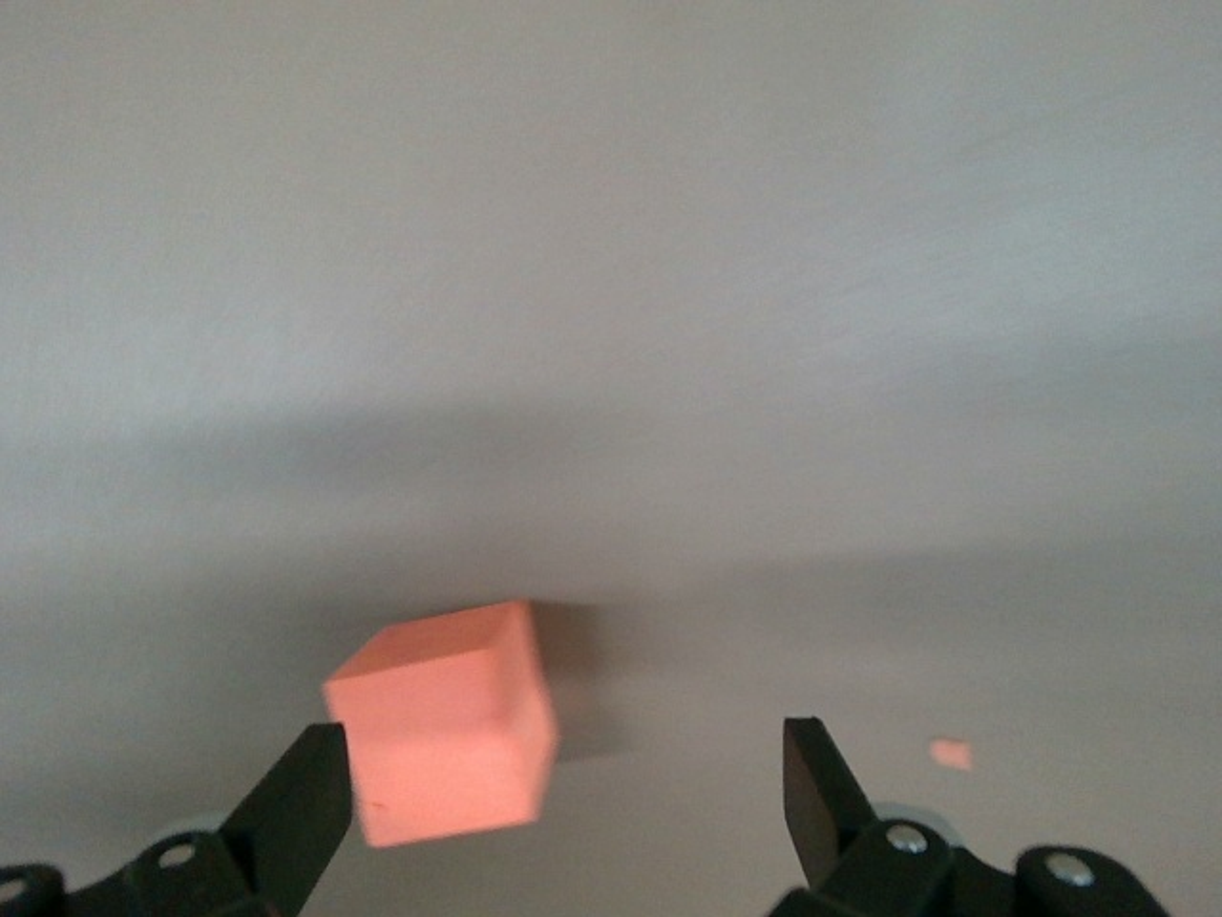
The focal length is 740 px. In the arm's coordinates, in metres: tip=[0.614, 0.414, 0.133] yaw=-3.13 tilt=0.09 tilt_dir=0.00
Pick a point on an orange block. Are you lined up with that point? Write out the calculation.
Orange block: pixel (443, 705)
Where the gripper would land: (616, 574)
Error right in the picture ~ -0.046 m
Error up in the picture ~ -0.020 m
Picture right, in the arm's axes = (cos(yaw), sin(yaw)) = (cos(-3.13), sin(-3.13)) = (-1.000, -0.012)
Picture up, in the arm's axes = (-sin(yaw), cos(yaw)) = (0.012, -1.000)
Move = error right * picture right + error up * picture up = -0.046 * (-1.000, -0.012) + (-0.020) * (0.012, -1.000) = (0.046, 0.021) m
New position = tip + move = (0.614, 0.414) + (0.046, 0.021) = (0.660, 0.435) m
Distance to move = sqrt(0.046**2 + 0.021**2) = 0.051 m
Lined up (within 0.02 m)? 0.051 >= 0.02, so no
